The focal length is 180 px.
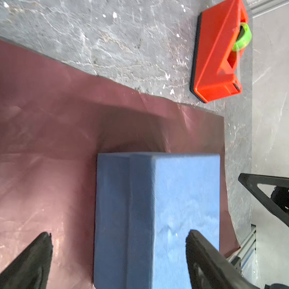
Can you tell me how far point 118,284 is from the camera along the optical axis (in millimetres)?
153

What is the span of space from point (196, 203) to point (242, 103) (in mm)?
488

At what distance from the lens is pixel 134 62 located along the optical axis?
0.224 meters

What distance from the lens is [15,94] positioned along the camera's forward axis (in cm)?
12.4

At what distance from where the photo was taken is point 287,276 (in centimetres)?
68.1

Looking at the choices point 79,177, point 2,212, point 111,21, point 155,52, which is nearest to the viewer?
point 2,212

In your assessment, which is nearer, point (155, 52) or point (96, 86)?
point (96, 86)

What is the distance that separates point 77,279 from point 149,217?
10.4 centimetres

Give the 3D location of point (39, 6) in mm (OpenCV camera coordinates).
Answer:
(-87, -107, 136)

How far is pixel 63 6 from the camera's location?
15.1cm

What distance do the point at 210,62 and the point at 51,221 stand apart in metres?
0.320

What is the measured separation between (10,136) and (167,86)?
221mm

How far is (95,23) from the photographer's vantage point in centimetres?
17.8

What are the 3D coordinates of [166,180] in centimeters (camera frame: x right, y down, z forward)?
(1.6, 2.7, 14.7)

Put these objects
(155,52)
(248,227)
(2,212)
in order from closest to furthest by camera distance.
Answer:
(2,212) < (155,52) < (248,227)

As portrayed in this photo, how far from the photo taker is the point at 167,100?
0.279 meters

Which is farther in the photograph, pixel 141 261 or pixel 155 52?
pixel 155 52

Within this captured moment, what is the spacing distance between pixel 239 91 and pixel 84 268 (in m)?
0.333

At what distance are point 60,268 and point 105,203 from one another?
6.5 cm

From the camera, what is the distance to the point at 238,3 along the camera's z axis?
12.29 inches

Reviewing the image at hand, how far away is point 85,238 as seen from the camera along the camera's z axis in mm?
173

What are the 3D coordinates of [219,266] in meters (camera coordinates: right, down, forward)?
(0.027, 0.042, 0.072)

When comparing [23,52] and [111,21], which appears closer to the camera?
[23,52]
